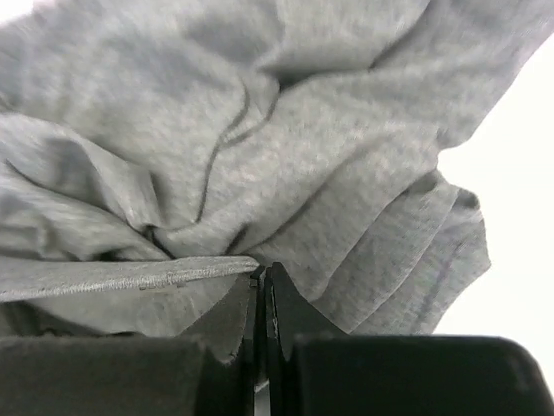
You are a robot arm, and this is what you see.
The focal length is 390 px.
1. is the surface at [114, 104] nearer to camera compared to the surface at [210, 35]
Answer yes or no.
No.
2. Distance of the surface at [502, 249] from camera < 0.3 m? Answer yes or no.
Yes.
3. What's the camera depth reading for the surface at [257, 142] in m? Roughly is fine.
Approximately 0.16 m.
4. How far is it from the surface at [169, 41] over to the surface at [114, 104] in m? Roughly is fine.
Approximately 0.04 m.
